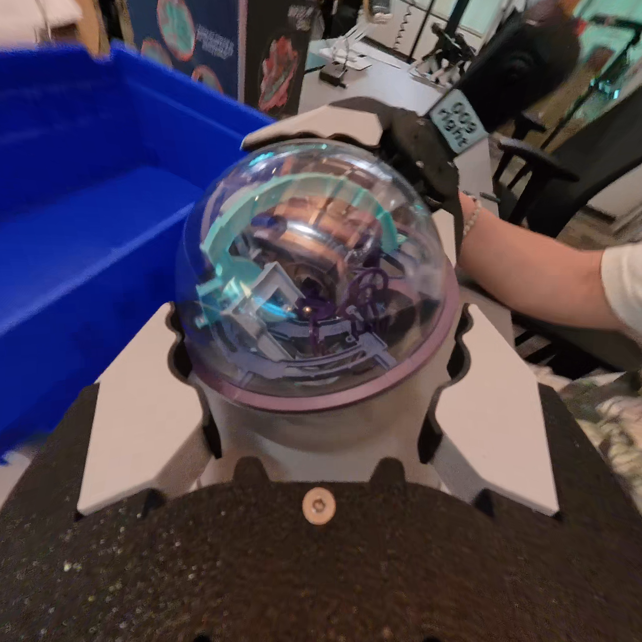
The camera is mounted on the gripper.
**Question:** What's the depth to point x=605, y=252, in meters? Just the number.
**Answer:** 0.30

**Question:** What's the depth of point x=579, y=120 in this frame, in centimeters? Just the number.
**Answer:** 333

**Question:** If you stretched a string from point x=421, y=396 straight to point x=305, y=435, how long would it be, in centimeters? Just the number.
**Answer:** 11

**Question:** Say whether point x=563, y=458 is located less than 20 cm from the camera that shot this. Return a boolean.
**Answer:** True

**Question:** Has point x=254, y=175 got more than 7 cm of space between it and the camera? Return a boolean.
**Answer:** True

